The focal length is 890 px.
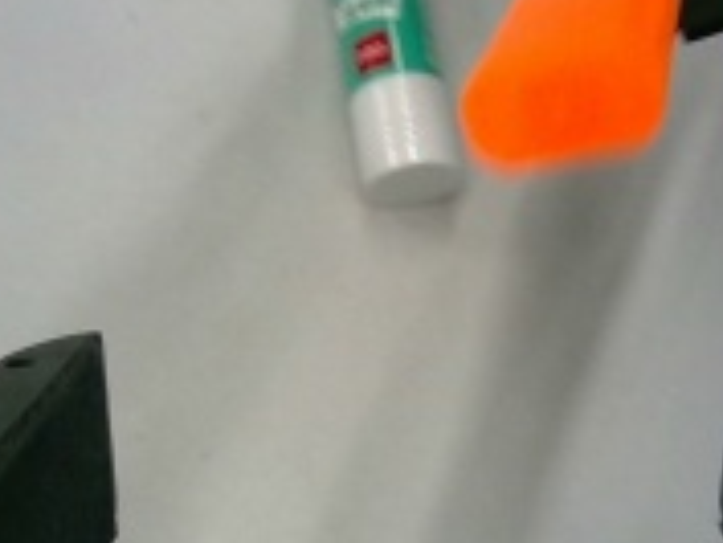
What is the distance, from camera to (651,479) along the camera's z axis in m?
0.224

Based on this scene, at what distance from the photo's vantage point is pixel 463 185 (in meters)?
0.248

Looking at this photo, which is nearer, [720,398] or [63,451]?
[63,451]

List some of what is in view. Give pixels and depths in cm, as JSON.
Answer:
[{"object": "glue stick", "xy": [386, 26], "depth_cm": 23.2}]

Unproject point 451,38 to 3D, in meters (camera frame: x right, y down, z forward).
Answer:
(0.026, -0.068, 0.264)

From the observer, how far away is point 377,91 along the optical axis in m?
0.227

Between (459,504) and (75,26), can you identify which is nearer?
(459,504)

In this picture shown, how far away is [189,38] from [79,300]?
0.082 meters

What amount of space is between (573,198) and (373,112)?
2.53 inches

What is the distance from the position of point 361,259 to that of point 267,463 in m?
0.059

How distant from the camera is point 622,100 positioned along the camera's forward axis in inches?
5.42

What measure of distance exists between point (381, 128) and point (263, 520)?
0.101 meters

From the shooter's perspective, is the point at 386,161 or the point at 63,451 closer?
the point at 63,451

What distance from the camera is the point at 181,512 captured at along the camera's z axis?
8.12 inches

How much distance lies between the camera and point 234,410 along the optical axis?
0.711ft

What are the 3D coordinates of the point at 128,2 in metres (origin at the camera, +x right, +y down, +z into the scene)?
(-0.066, -0.076, 0.255)

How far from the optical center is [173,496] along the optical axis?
207mm

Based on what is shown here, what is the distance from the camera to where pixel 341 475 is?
0.703 feet
